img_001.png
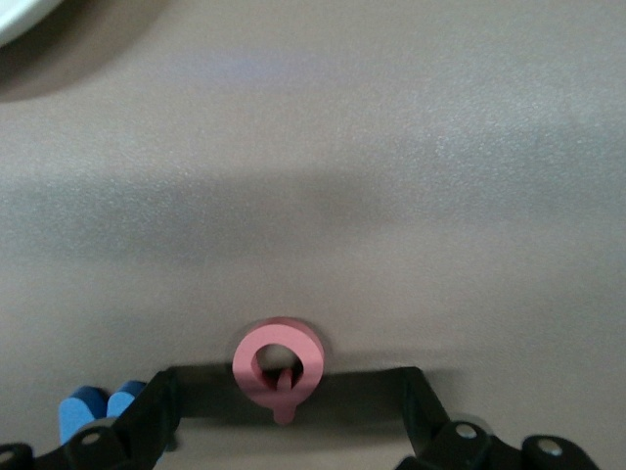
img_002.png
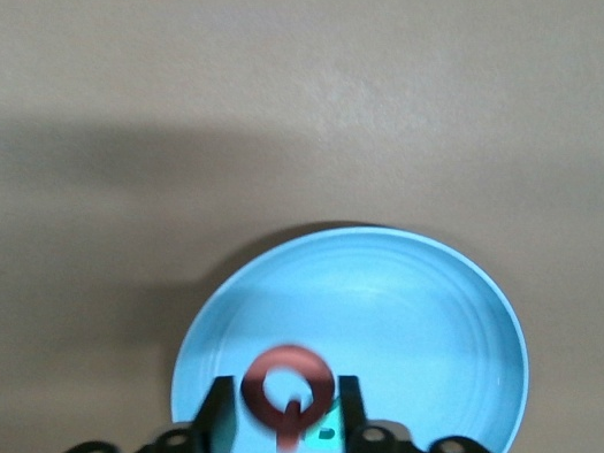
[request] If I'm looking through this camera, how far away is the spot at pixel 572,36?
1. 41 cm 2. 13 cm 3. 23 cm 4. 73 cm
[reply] 3.
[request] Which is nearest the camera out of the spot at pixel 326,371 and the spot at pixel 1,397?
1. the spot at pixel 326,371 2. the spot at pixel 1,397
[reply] 1.
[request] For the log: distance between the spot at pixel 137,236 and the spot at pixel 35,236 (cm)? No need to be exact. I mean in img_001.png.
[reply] 4 cm
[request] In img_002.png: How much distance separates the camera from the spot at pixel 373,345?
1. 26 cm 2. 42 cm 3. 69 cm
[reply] 1.
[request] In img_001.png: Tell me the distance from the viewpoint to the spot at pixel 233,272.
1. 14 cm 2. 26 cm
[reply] 1.
